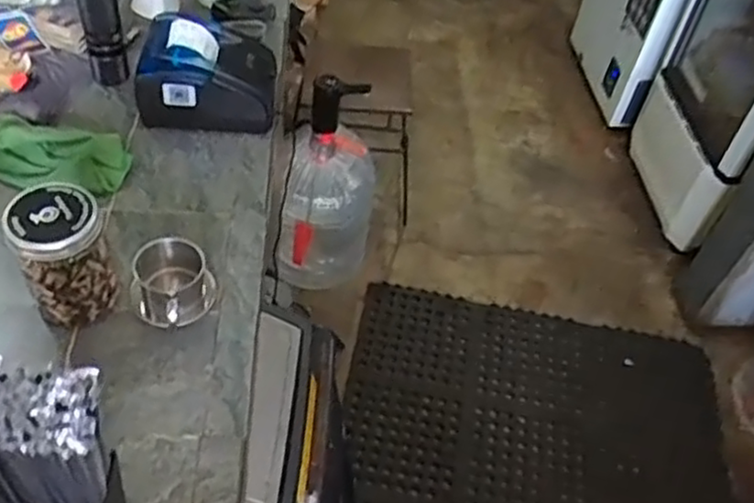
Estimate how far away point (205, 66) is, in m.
0.91
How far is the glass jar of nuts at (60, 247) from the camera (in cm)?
73.9
